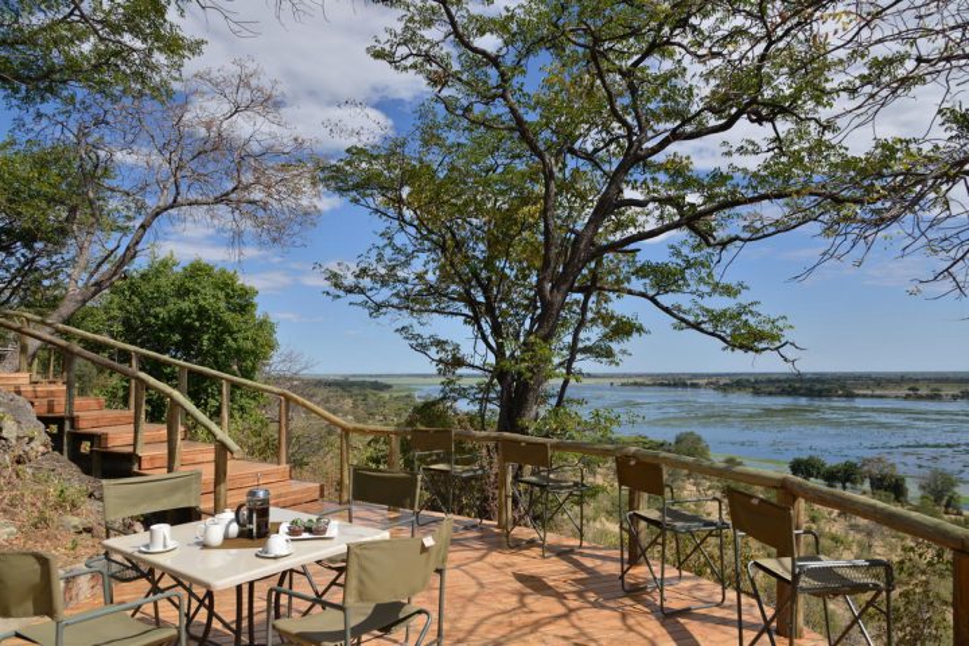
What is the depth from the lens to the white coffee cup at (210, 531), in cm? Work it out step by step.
Opposite edges: (212, 517), (212, 548)
Actual size across the line of sight: about 14.4 cm
Size in pixels = 548 - 517 = 31 px
Focal length: about 660 px
Depth = focal length * actual size / size in pixels = 660 * 14.4 / 31 = 306.6 cm
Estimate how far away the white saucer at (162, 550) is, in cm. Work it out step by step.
Opposite edges: (138, 550), (178, 546)
Actual size across the line of sight: about 18.0 cm
Size in pixels = sqrt((178 - 138)^2 + (550 - 546)^2) = 40 px
Depth = focal length * actual size / size in pixels = 660 * 18.0 / 40 = 297.0 cm
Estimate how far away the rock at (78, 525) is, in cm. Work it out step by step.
Opposite edges: (59, 520), (92, 528)
Actual size across the line of sight: about 27.7 cm
Size in pixels = sqrt((92 - 59)^2 + (528 - 520)^2) = 34 px
Depth = focal length * actual size / size in pixels = 660 * 27.7 / 34 = 537.7 cm
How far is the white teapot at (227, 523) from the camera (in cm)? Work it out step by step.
Opposite edges: (222, 510), (236, 538)
Actual size across the line of sight: about 15.0 cm
Size in pixels = sqrt((236 - 222)^2 + (538 - 510)^2) = 31 px
Depth = focal length * actual size / size in pixels = 660 * 15.0 / 31 = 319.4 cm
